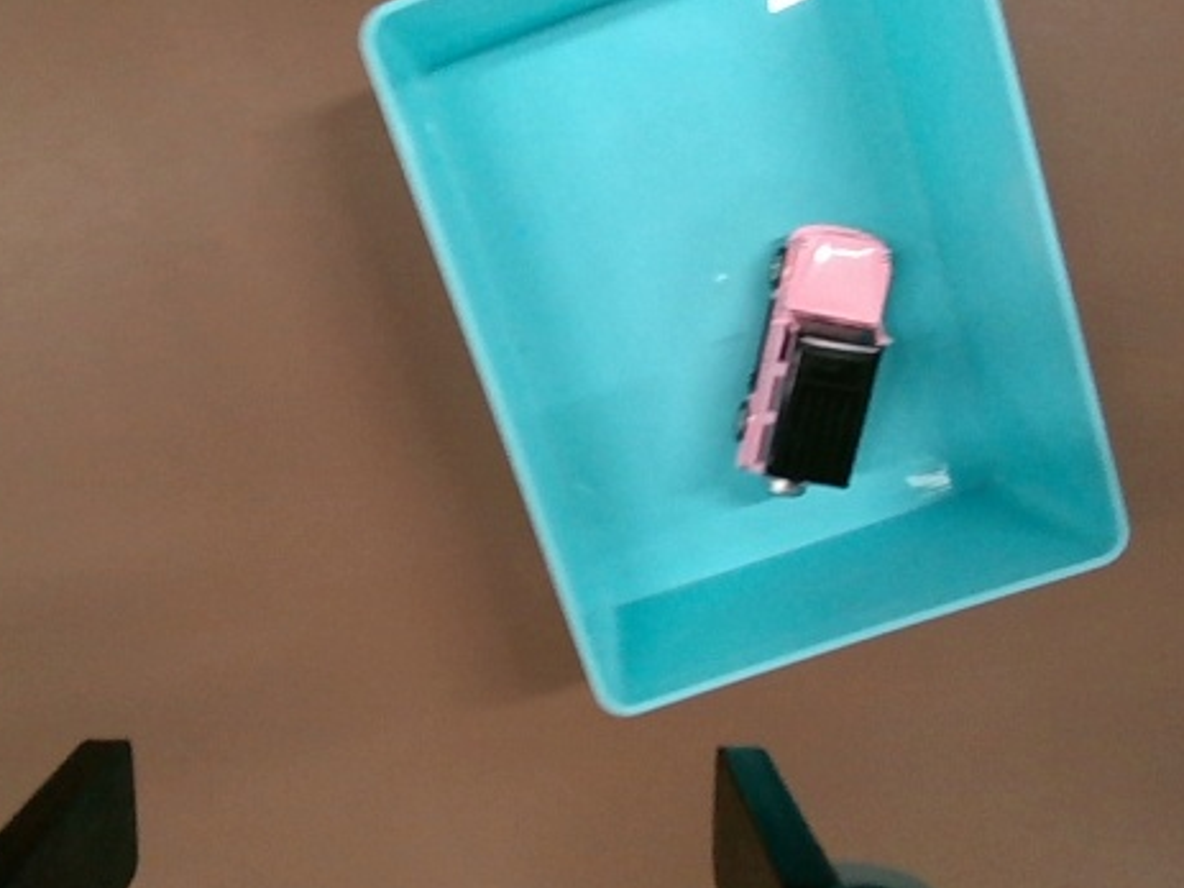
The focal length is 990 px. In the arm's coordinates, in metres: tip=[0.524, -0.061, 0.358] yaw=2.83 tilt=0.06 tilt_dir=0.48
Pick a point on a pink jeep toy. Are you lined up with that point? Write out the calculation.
Pink jeep toy: pixel (804, 410)
Going straight down, the gripper lands at: (500, 414)
Gap right in the picture ≈ 0.146 m
Gap up in the picture ≈ 0.008 m
Picture right, in the arm's axes = (cos(yaw), sin(yaw)) = (cos(2.83), sin(2.83)) = (-0.952, 0.307)
Picture up, in the arm's axes = (-sin(yaw), cos(yaw)) = (-0.307, -0.952)
Move = gap right × picture right + gap up × picture up = 0.146 × (-0.952, 0.307) + 0.008 × (-0.307, -0.952) = (-0.141, 0.037) m
New position = tip + move = (0.524, -0.061) + (-0.141, 0.037) = (0.383, -0.024) m
Length of the move = √((-0.141)² + 0.037²) = 0.146 m
Lined up (within 0.02 m)? 0.146 ≥ 0.02, so no
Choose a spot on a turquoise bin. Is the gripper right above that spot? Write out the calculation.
Turquoise bin: pixel (763, 52)
Going straight down, the gripper lands at: (500, 414)
Gap right in the picture ≈ 0.131 m
Gap up in the picture ≈ 0.179 m
Picture right, in the arm's axes = (cos(yaw), sin(yaw)) = (cos(2.83), sin(2.83)) = (-0.952, 0.307)
Picture up, in the arm's axes = (-sin(yaw), cos(yaw)) = (-0.307, -0.952)
Move = gap right × picture right + gap up × picture up = 0.131 × (-0.952, 0.307) + 0.179 × (-0.307, -0.952) = (-0.180, -0.130) m
New position = tip + move = (0.524, -0.061) + (-0.180, -0.130) = (0.344, -0.191) m
Length of the move = √((-0.180)² + (-0.130)²) = 0.222 m
Lined up (within 0.02 m)? 0.222 ≥ 0.02, so no
